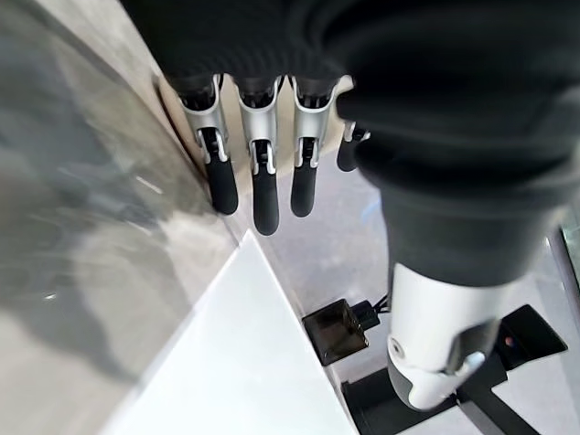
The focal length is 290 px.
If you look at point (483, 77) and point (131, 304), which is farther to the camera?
point (131, 304)

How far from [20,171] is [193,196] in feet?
0.29

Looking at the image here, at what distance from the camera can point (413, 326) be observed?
0.08 metres

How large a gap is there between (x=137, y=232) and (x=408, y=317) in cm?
9.3

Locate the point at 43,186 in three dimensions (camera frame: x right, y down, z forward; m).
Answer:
(-0.057, -0.007, 0.068)

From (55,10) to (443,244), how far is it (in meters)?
0.12

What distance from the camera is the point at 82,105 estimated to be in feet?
0.29

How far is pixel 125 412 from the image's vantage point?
87 mm

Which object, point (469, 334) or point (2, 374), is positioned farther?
point (469, 334)

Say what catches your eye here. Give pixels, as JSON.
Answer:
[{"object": "small dark bottle", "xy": [341, 331]}]

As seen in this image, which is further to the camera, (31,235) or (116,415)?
(116,415)

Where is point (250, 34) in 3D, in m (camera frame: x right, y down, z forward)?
(-0.008, -0.036, 0.059)

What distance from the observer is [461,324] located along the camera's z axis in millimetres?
71

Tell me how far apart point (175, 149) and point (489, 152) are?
5.21 inches

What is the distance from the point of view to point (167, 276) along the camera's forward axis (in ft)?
0.38

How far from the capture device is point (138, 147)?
11.3 cm

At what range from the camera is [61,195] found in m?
0.07

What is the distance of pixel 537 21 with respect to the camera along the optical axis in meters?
0.04
